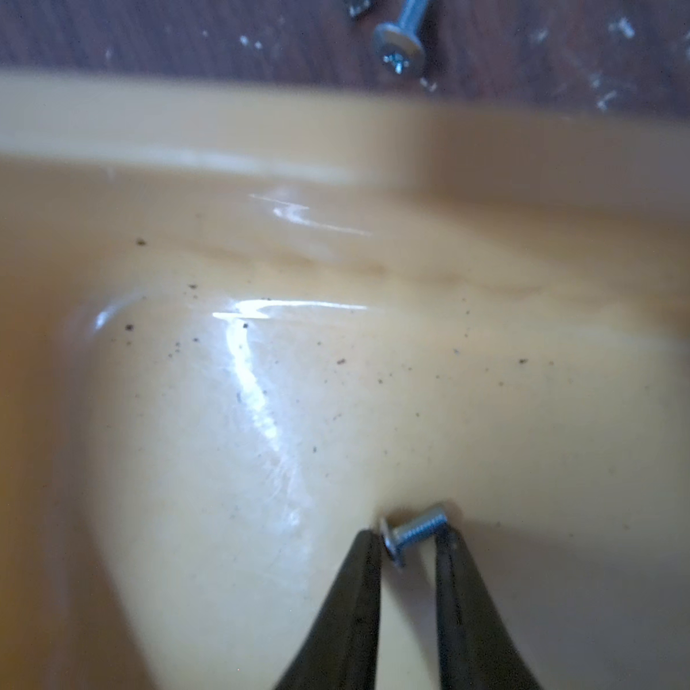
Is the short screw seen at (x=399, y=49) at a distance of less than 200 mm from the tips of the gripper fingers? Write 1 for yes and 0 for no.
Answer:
1
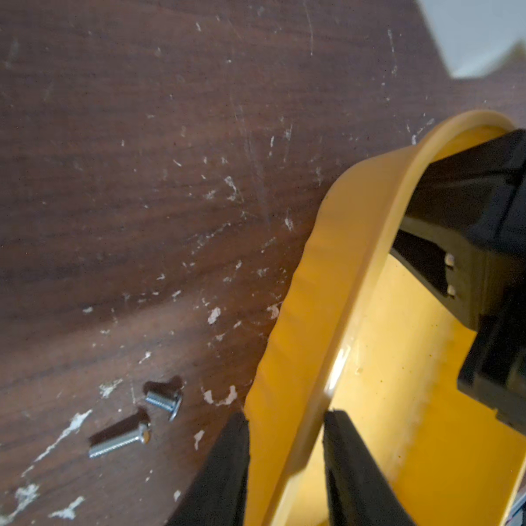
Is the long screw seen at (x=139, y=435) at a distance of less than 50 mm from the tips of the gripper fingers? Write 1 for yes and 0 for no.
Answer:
0
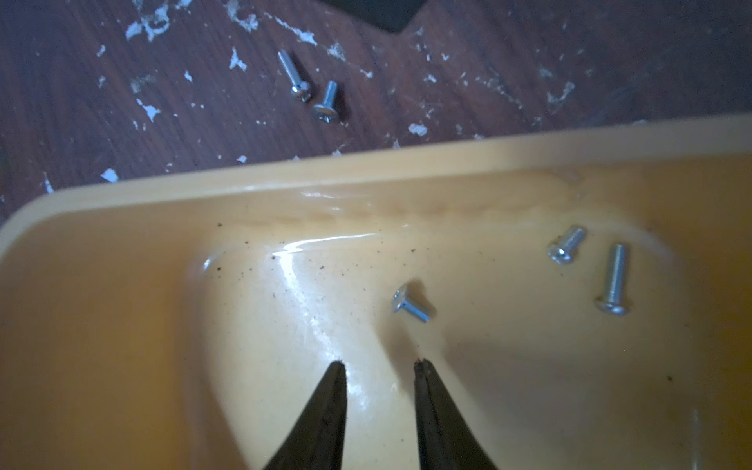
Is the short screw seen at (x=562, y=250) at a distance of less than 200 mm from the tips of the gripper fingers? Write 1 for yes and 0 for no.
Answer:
1
